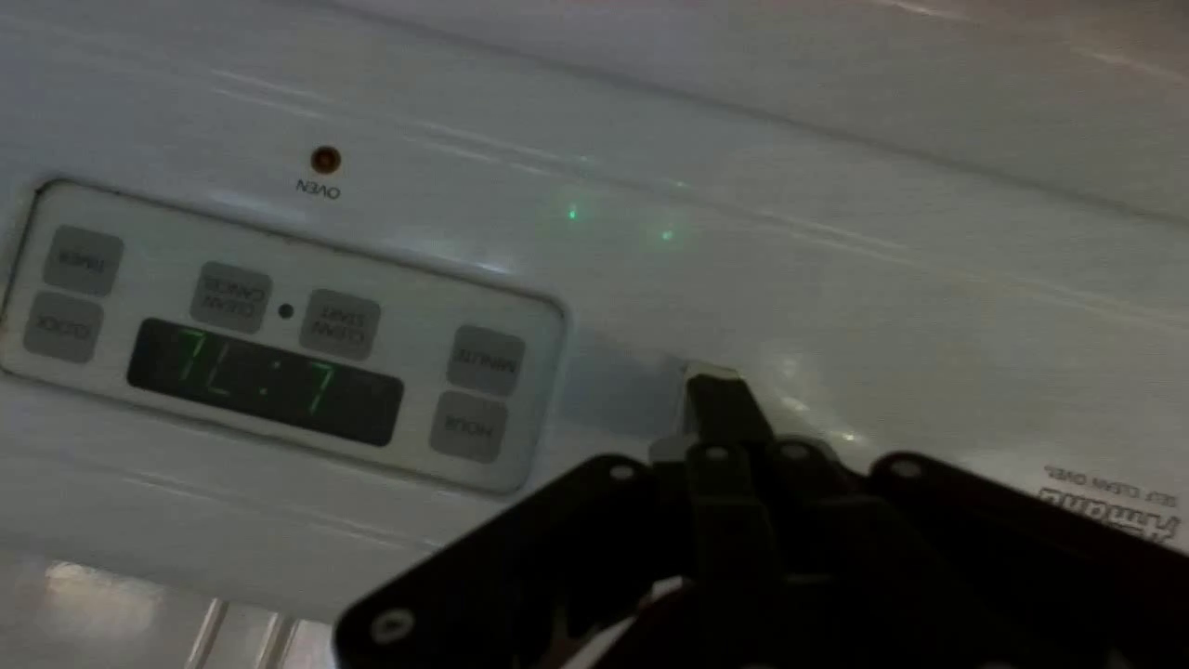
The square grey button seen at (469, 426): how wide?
Around 0.019 m across.

